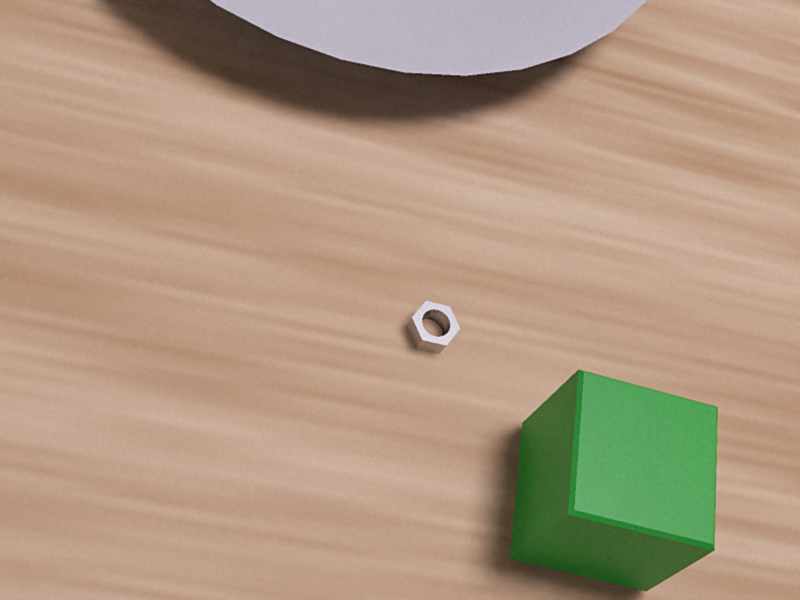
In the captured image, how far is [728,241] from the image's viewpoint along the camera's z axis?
0.379 meters

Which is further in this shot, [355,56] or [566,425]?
[355,56]

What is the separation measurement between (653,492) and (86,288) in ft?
0.401

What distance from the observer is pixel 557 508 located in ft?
0.993

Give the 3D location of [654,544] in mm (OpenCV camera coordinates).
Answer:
(50, 48, 304)

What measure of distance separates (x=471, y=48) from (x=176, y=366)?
0.336 feet

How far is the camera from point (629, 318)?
359 mm

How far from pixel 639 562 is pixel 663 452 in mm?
24

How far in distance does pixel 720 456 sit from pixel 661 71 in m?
0.105

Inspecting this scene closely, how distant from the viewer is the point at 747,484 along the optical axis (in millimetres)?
350

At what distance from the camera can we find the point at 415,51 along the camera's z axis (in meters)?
0.349

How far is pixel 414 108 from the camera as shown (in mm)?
366

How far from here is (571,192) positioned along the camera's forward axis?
370mm

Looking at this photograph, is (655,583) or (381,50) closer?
(655,583)

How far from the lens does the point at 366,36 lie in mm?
349

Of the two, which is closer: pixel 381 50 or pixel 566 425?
pixel 566 425

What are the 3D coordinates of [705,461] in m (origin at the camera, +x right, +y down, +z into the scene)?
(0.062, 0.033, 0.311)

